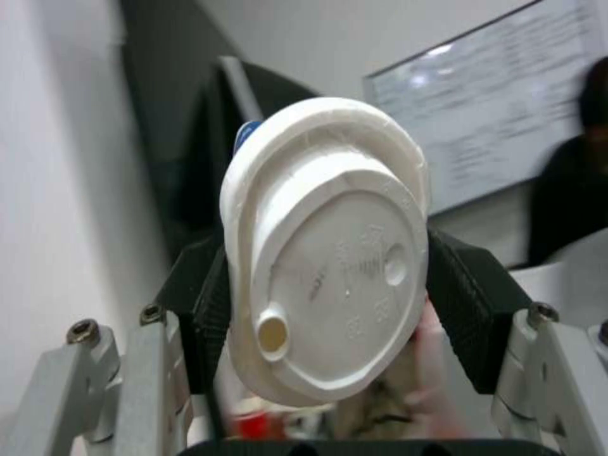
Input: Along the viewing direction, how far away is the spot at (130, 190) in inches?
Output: Around 33.3 inches
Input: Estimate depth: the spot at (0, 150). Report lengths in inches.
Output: Around 25.4 inches
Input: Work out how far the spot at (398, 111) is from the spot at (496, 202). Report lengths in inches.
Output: Around 39.9 inches
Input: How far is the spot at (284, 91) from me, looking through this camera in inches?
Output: Around 46.0 inches
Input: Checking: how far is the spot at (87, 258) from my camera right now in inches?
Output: Around 26.7 inches
